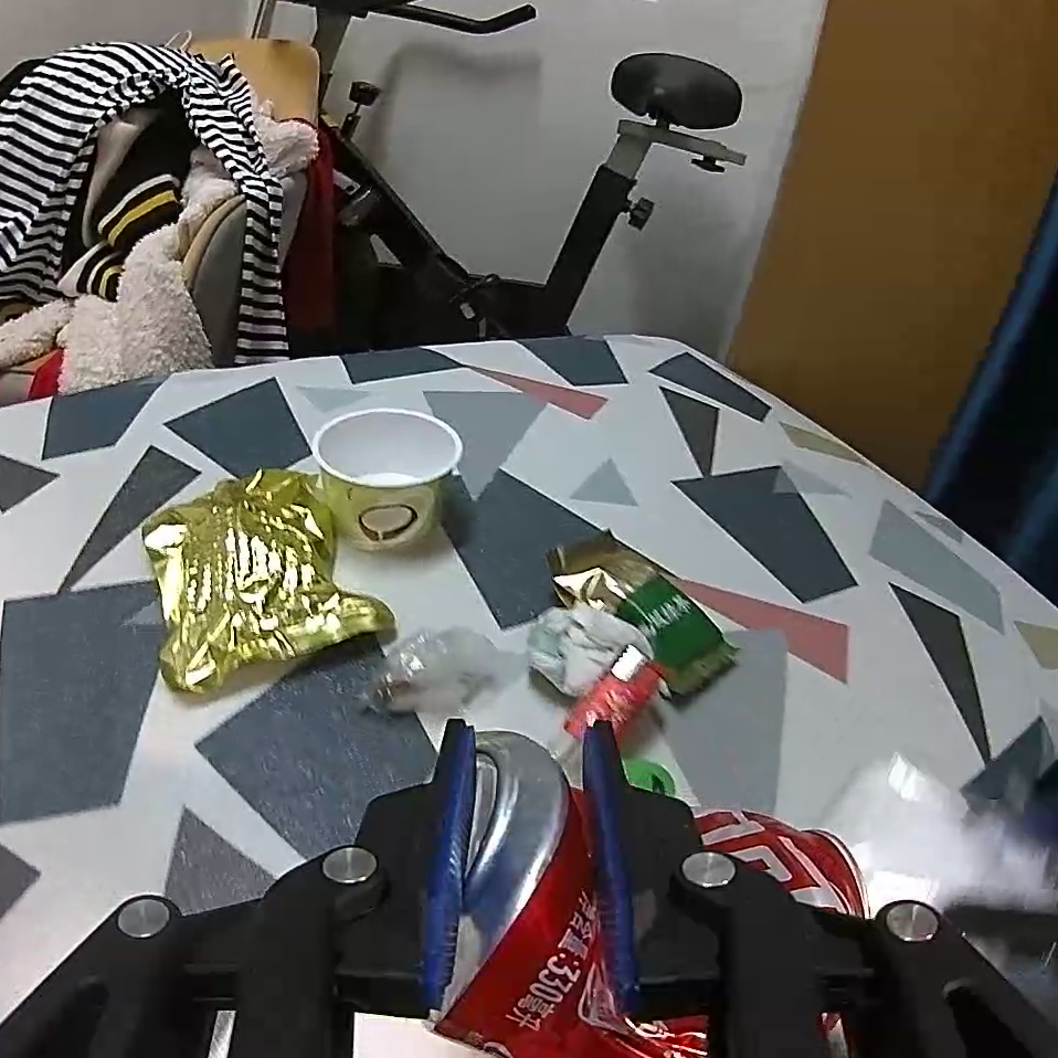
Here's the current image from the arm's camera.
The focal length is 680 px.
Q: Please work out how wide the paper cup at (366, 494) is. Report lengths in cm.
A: 6.7cm
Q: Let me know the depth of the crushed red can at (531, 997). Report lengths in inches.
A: 3.7in
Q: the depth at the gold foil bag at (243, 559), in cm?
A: 32.4cm
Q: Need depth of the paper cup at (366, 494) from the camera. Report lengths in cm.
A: 35.5cm
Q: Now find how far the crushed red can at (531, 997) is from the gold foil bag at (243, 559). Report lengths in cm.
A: 27.9cm
